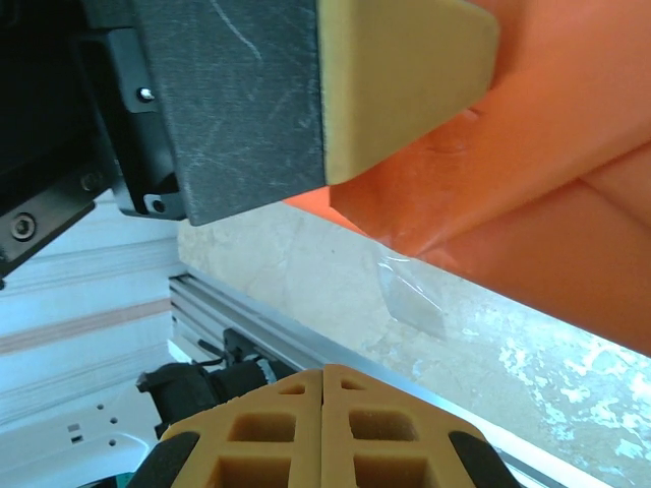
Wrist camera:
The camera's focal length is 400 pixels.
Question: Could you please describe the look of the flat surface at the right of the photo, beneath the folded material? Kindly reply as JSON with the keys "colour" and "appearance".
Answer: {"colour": "pale grey-beige", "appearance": "mottled, with shiny reflections"}

Question: Please report the distance between the lens and the spot at (148, 436).
Answer: I'd estimate 0.352 m.

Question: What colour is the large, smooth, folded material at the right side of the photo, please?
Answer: The folded material is bright orange.

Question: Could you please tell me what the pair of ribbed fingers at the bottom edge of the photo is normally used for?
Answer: Gripping and holding objects

Question: Tell me the depth offset from the spot located at (570, 204) to the spot at (144, 238).
Answer: Close to 0.596 m.

